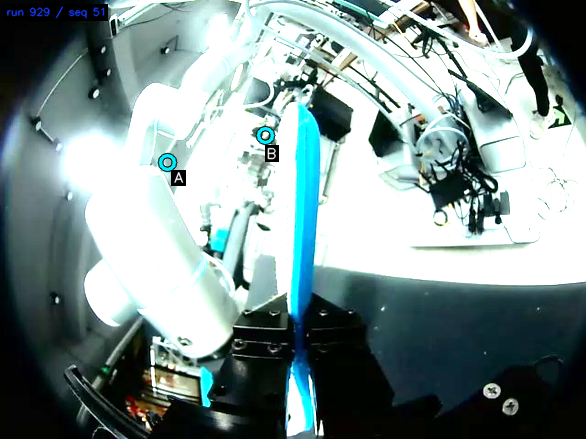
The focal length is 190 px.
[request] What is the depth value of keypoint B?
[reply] 2.20 m
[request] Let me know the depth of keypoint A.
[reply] 4.15 m
